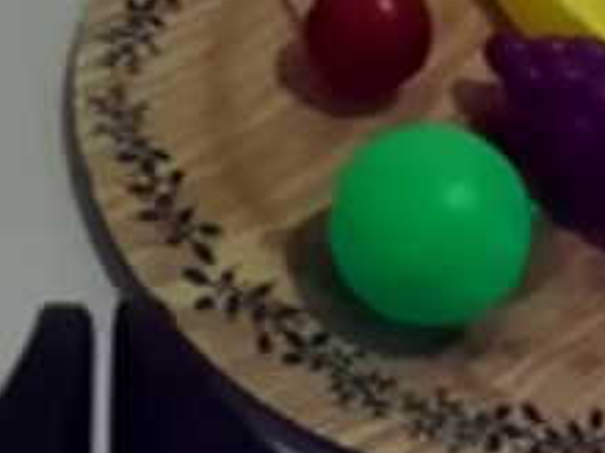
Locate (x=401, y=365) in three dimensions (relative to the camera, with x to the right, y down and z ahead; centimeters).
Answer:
(3.4, 4.7, 35.7)

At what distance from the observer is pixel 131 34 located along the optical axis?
0.41m

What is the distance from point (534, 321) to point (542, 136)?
0.234ft

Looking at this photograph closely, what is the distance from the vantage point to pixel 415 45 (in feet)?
1.32

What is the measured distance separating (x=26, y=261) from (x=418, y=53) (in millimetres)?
166

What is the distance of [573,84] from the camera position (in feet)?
1.28

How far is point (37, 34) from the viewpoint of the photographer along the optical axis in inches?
16.61

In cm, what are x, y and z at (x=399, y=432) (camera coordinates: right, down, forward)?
(3.2, 6.6, 34.0)

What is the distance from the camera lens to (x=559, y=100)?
0.39 m

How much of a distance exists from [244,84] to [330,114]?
0.04m

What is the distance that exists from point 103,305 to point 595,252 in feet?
0.62

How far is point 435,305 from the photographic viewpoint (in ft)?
1.13

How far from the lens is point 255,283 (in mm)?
365

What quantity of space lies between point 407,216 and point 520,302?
78 millimetres

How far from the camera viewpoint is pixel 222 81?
417 mm

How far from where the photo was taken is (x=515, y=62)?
408 millimetres

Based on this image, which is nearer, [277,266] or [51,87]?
[277,266]

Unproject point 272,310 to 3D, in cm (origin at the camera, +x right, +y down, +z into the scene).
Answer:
(-1.0, 2.8, 36.0)

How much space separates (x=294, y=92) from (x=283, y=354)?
121 millimetres
